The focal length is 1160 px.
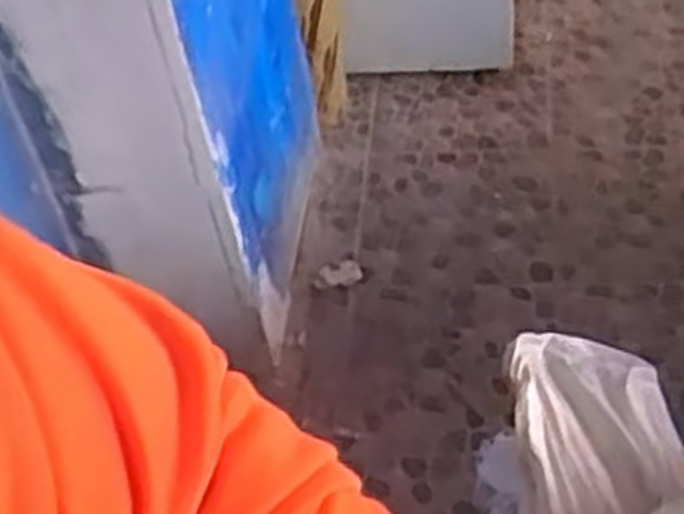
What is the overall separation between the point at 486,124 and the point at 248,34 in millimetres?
594

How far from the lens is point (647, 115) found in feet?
6.570

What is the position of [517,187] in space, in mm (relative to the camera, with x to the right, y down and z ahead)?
(296, -116, 1937)

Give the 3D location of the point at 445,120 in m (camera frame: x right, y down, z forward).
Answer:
(0.186, -0.243, 2.071)

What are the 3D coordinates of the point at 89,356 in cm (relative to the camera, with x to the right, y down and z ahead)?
(-6.3, 2.5, 30.1)

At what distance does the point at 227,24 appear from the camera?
150.8 cm

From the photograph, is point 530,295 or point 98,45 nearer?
point 98,45

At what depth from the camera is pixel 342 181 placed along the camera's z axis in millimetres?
1947

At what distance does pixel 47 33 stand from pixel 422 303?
0.716 metres

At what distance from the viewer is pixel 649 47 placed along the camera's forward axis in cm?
210.7

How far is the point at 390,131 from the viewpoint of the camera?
2082 mm

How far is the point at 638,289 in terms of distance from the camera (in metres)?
1.686

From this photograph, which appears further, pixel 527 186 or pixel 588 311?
pixel 527 186

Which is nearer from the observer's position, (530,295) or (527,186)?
(530,295)

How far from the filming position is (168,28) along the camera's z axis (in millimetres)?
1323

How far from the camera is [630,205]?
1.894m

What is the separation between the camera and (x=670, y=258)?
1.784 metres

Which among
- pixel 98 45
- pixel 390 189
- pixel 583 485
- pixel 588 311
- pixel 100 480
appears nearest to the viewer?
pixel 100 480

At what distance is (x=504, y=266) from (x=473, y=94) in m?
0.428

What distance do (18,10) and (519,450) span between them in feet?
2.371

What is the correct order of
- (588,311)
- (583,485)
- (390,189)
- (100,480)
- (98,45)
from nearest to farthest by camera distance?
(100,480)
(583,485)
(98,45)
(588,311)
(390,189)

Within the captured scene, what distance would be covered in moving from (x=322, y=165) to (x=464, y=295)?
356 millimetres

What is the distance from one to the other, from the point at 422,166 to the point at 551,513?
96.5 centimetres
